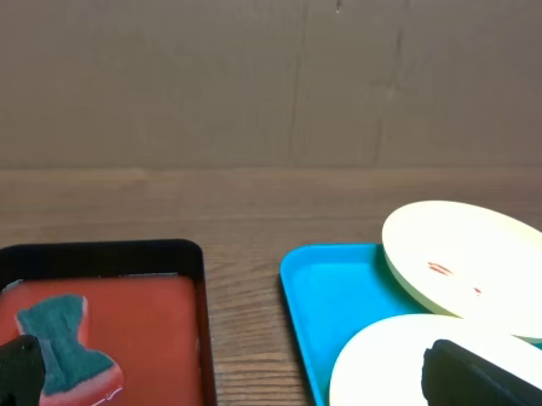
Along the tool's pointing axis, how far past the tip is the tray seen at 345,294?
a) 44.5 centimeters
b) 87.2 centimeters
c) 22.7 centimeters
c
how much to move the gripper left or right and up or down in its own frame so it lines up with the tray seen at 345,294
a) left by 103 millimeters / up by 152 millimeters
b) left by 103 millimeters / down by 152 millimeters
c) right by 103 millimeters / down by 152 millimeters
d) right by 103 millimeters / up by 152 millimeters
c
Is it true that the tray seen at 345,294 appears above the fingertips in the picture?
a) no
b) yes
b
